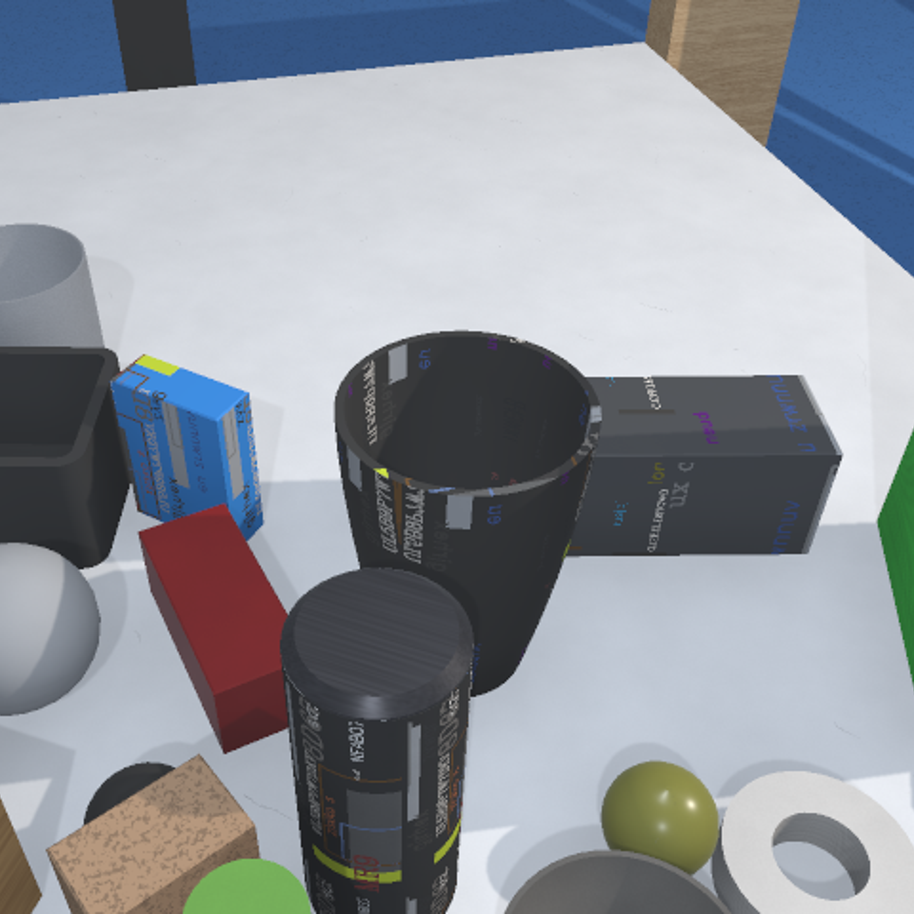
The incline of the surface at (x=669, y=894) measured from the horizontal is 58 deg.
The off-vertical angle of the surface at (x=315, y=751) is 0 deg.
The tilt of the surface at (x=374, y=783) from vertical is 0 deg.
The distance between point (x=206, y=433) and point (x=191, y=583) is 65mm.
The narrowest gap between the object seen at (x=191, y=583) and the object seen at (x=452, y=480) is 31mm.
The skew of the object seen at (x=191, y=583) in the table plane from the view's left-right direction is 61 deg.
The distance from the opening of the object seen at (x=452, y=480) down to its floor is 122mm.
